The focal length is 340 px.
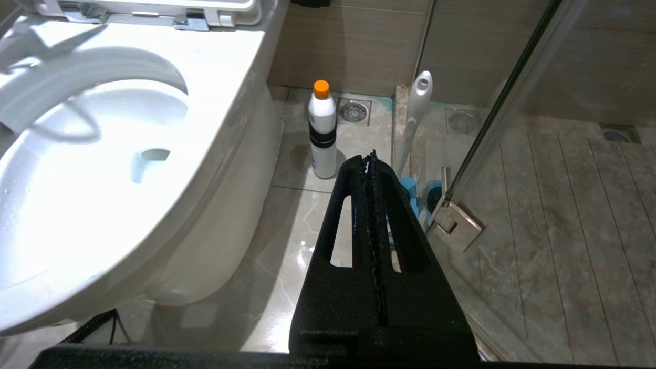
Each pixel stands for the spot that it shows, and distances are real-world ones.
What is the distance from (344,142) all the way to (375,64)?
0.238m

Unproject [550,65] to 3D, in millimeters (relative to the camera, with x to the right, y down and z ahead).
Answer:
(183, -98, 277)

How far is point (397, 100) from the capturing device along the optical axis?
1.000 meters

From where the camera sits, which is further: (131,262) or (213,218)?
(213,218)

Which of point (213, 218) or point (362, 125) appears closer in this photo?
point (213, 218)

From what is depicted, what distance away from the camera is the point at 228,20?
21.35 inches

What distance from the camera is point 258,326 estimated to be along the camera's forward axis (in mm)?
707

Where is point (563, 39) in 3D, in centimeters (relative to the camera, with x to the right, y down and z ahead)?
(18.4, -11.4, 26.1)

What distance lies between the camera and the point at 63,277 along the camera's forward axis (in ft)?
1.128

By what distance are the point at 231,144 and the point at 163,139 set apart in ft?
0.772

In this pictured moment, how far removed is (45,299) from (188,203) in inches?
6.42

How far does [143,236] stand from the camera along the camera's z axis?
368 mm

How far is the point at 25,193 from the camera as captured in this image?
514 millimetres

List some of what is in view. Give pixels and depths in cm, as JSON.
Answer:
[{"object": "cleaner", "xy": [322, 132], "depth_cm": 75.0}, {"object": "bowl", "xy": [89, 167], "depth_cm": 59.5}]

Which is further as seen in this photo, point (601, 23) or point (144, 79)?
point (144, 79)

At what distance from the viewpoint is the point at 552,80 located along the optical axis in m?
0.284

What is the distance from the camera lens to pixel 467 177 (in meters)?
0.413

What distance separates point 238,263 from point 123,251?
1.409 ft
